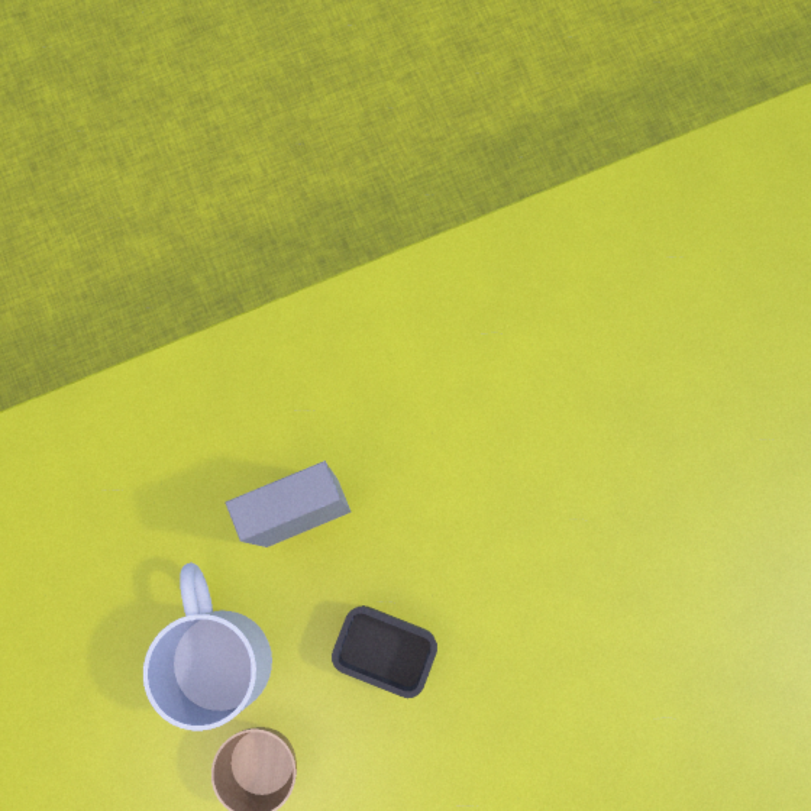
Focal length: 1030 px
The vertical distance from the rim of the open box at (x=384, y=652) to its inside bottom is 36 mm.
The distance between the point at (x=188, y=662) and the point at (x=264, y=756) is 88 mm.
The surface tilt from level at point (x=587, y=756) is 0°.
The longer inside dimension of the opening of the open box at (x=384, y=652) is 61 mm.
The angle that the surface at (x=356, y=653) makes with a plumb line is 90°.
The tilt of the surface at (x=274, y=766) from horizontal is 0°.
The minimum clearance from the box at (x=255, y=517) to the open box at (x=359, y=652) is 67 mm.
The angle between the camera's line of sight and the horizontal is 80°.
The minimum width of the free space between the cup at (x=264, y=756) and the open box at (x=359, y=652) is 60 mm.
